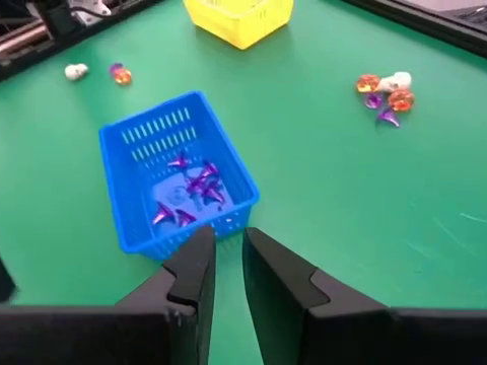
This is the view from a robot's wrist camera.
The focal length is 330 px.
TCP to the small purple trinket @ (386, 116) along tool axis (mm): 242
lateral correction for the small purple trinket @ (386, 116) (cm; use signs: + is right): 17.8
